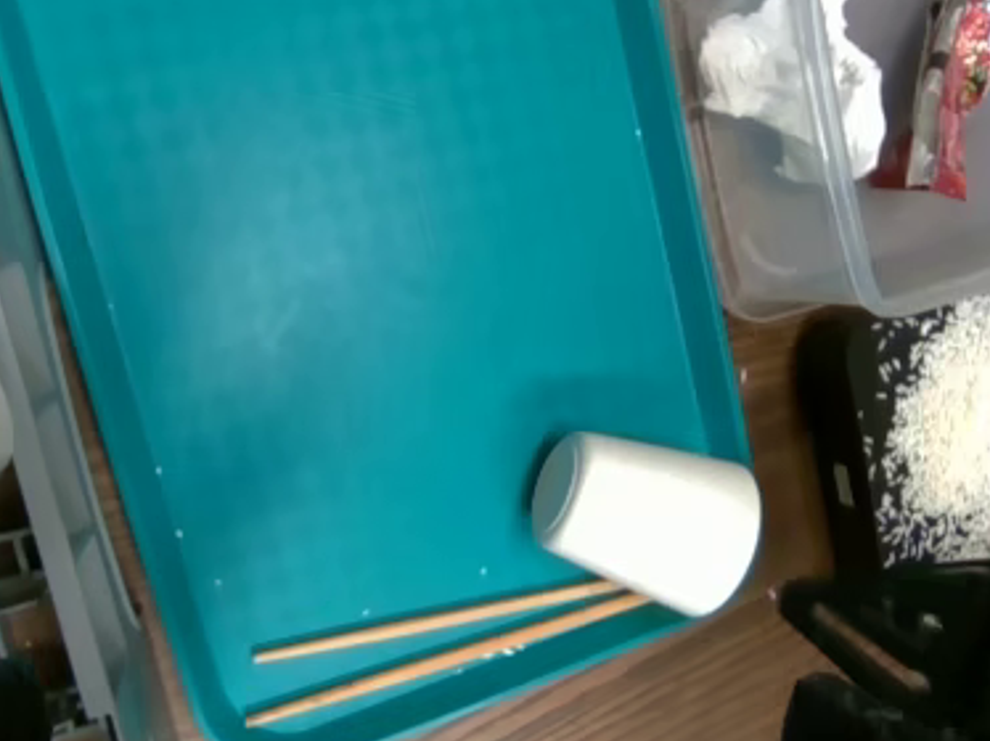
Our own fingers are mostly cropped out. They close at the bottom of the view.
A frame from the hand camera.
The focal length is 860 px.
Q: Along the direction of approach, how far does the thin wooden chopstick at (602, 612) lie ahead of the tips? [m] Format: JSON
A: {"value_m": 0.281}
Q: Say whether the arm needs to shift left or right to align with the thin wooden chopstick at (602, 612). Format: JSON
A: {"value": "right"}
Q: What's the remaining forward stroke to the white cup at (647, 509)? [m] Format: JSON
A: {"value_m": 0.251}
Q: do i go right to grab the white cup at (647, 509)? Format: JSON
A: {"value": true}
